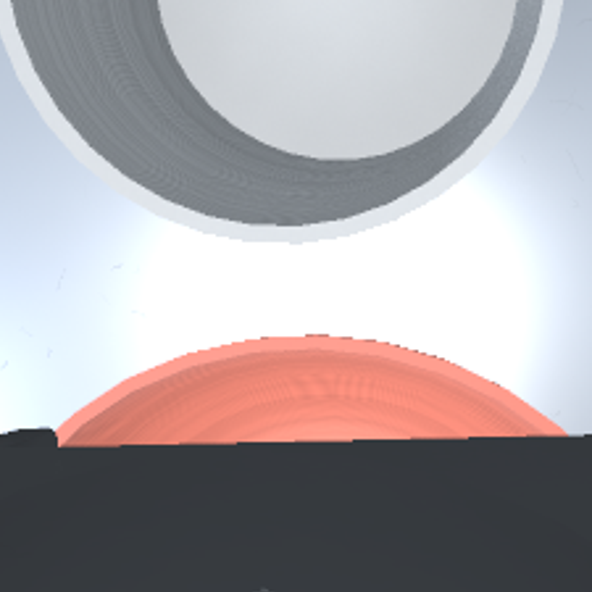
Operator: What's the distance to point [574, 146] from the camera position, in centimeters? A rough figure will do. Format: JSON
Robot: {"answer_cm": 28}
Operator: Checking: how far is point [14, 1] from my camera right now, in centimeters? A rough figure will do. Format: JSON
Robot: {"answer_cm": 19}
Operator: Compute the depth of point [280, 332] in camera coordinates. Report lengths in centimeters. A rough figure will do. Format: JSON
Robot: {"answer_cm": 30}
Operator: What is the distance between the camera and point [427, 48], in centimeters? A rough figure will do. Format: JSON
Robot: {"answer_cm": 27}
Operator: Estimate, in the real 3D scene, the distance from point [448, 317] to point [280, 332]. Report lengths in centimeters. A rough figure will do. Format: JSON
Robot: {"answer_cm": 4}
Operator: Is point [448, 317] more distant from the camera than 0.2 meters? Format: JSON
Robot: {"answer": true}
